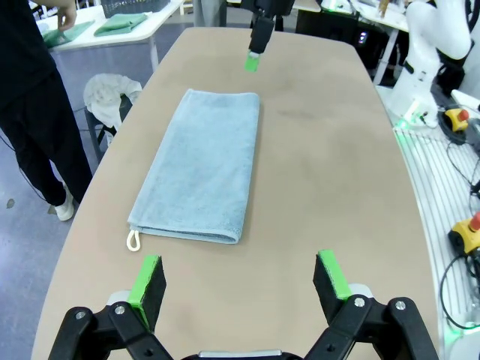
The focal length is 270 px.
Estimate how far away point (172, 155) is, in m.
0.48
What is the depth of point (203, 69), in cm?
66.8
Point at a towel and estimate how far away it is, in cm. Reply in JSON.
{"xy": [199, 175], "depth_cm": 45.5}
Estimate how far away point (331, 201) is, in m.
0.43
